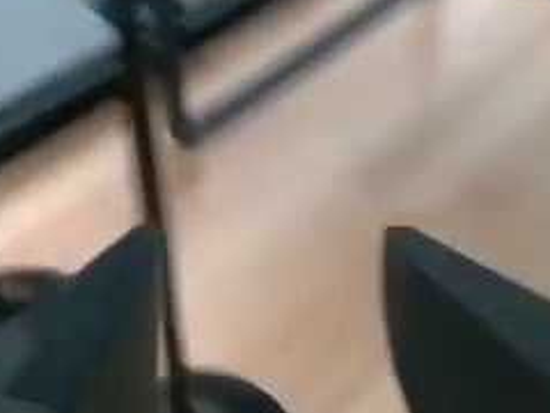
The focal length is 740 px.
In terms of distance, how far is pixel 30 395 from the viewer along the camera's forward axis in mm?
61

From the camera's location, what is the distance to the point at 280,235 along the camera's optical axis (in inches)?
11.42

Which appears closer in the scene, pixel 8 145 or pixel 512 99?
pixel 8 145

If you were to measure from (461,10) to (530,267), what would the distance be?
0.580 feet

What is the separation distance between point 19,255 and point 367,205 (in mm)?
138

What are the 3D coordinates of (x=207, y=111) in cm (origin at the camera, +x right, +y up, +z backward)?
(-3.2, 4.5, -34.4)

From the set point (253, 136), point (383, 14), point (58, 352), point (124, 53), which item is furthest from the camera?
point (383, 14)

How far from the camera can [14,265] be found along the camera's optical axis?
280 millimetres

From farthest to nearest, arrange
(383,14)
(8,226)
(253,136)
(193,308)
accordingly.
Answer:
(383,14), (253,136), (8,226), (193,308)

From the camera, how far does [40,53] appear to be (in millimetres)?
1840

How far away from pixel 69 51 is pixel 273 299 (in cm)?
171.9

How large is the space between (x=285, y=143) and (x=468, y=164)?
7.7 cm

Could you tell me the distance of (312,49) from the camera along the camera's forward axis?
0.378 m

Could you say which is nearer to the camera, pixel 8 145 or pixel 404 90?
pixel 8 145

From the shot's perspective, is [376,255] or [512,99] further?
[512,99]

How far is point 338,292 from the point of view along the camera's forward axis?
0.271 metres

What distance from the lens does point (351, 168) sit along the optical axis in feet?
1.039

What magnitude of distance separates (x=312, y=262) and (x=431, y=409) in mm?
188

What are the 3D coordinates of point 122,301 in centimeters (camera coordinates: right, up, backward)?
(-1.7, -1.0, -8.0)

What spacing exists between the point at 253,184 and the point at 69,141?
0.088 meters

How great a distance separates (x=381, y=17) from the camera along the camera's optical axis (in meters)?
0.400

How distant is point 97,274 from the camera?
87 millimetres

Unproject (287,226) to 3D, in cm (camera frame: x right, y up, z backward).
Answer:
(0.4, -0.7, -29.4)
